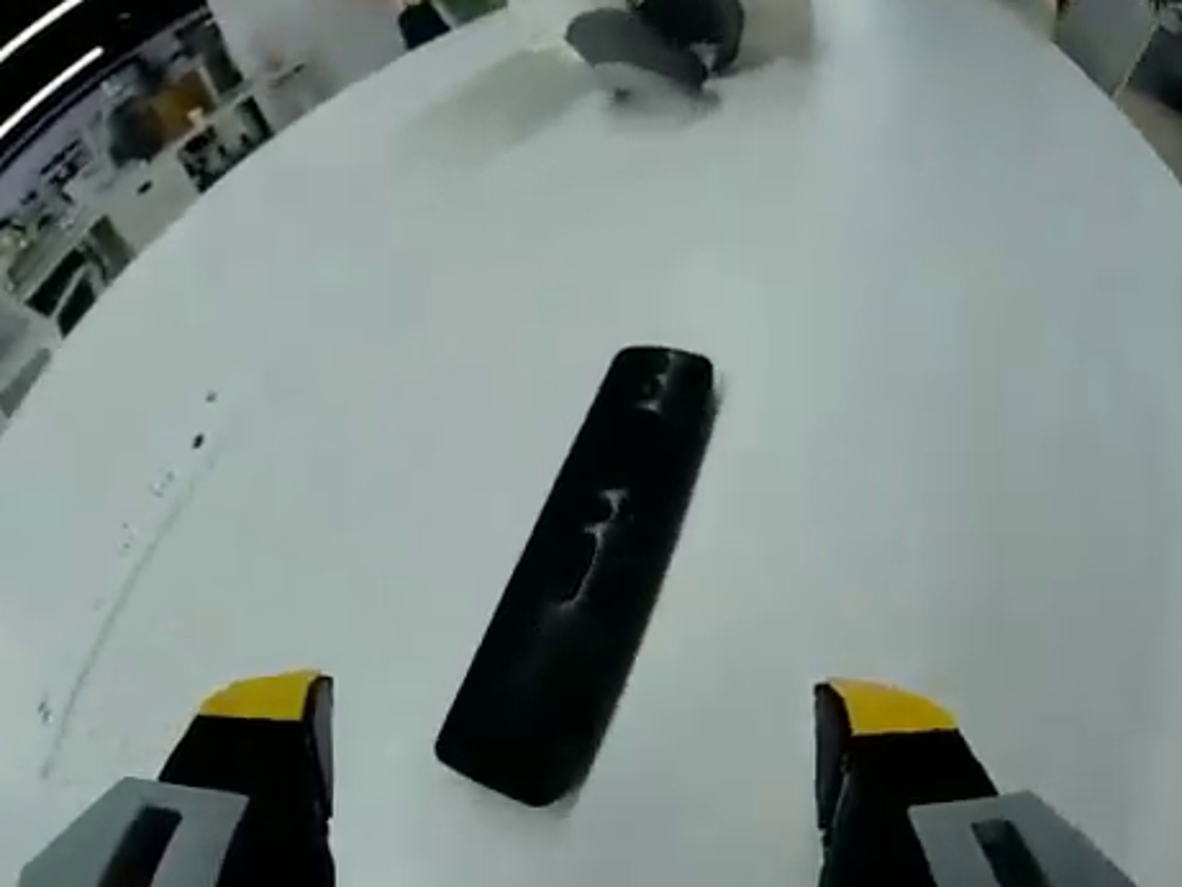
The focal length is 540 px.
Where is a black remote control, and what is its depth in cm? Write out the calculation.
Position in the image: (583, 570)
Edge pixels: (529, 541), (654, 599)
Size in pixels = √((654 - 529)² + (599 - 541)²) = 138 px
Actual size ≈ 4.2 cm
Distance = focal length × actual size / size in pixels = 540 × 4.2 / 138 = 16.4 cm
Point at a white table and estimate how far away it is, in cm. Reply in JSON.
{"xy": [965, 396], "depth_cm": 16.6}
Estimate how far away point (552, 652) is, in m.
0.142
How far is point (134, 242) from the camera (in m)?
1.526
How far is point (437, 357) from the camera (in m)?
0.240
